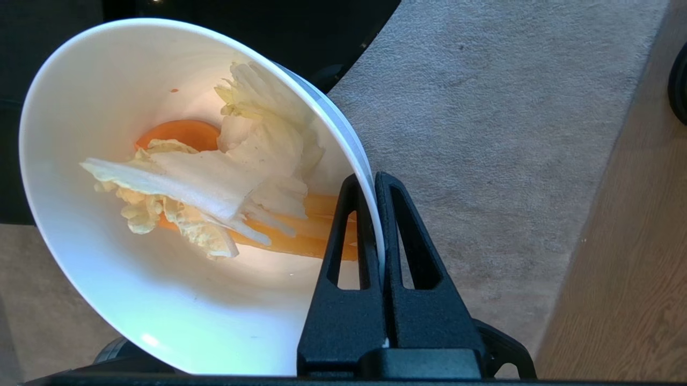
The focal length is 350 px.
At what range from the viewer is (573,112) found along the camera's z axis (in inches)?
26.11

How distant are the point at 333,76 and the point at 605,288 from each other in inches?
33.24

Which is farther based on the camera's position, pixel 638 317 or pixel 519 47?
pixel 638 317

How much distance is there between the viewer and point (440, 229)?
778 mm

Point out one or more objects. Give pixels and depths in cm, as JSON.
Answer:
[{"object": "grey rug", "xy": [483, 133], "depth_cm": 69.7}]

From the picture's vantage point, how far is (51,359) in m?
1.055

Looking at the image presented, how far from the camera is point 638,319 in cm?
79.3

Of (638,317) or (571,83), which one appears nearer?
(571,83)

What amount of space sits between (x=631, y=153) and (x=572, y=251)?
233 millimetres

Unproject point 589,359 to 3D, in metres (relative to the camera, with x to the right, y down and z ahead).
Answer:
(0.608, 0.415, 0.848)

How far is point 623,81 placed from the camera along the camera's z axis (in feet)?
2.082

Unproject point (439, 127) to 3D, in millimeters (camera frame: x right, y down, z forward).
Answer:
(193, -136, 703)

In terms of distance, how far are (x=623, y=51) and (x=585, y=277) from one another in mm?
481

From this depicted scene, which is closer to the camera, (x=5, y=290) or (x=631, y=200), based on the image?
(x=631, y=200)

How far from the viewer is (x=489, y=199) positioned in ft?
2.434

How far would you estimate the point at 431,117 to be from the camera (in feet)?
2.290

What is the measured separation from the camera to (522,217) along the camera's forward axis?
746mm

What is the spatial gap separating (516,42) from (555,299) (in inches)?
23.03
